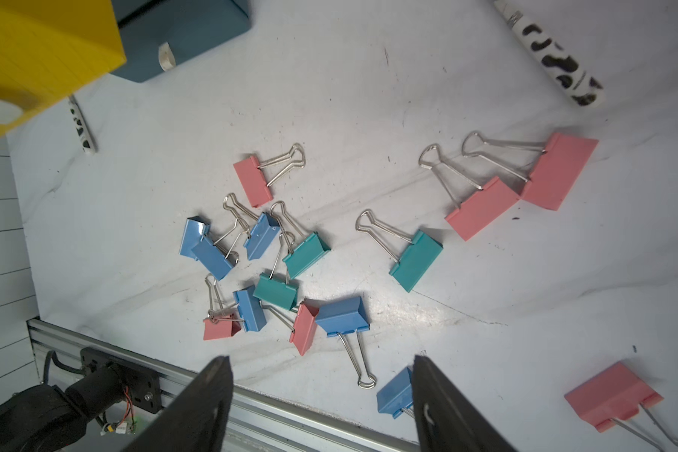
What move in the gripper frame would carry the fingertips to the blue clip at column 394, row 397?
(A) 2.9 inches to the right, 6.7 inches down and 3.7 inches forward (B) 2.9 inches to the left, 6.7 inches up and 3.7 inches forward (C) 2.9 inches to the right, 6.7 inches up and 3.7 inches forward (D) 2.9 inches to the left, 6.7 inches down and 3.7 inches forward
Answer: (A)
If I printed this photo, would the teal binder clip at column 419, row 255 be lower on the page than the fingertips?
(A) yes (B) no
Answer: (B)
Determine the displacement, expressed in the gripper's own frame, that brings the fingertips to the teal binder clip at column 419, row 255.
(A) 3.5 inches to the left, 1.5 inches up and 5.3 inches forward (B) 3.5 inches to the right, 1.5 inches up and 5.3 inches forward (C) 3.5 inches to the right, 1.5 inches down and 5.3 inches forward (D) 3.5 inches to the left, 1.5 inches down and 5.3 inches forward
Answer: (C)
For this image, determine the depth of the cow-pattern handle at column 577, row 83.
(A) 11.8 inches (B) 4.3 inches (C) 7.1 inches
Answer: (C)
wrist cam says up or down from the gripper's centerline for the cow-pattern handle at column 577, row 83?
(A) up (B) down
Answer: (A)
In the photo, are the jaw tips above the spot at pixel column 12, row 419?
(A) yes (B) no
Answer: (A)
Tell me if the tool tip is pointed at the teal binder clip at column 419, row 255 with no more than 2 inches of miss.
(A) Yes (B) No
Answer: (B)
